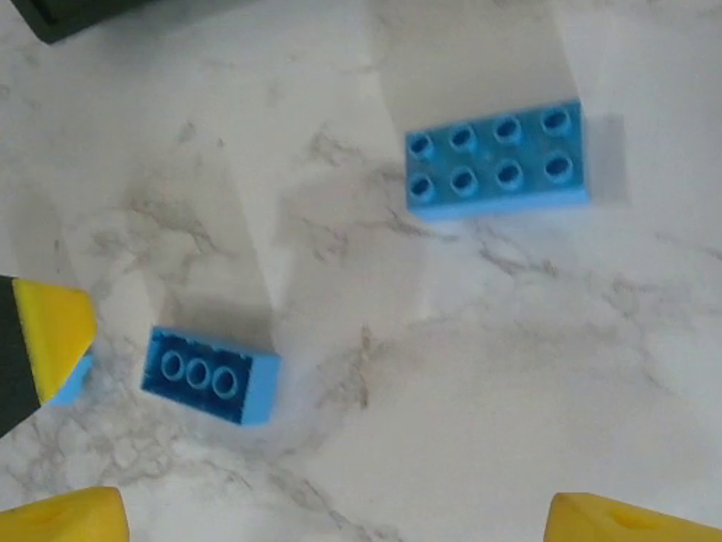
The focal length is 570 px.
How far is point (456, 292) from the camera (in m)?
0.23
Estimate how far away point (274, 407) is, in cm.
26.2
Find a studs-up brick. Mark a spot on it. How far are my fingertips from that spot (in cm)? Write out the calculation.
Where the fingertips would meet: pixel (336, 520), depth ≈ 9.3 cm
Studs-up brick: pixel (497, 160), depth ≈ 20.2 cm
Ahead = object depth - fingertip depth = 20.2 - 9.3 = 10.9 cm
Right of the fingertips ≈ 5.7 cm
Down from the fingertips ≈ -8.5 cm
Distance = √(ahead² + right² + down²) = √(10.9² + 5.7² + (-8.5)²) = 15.0 cm
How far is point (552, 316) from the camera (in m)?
0.21
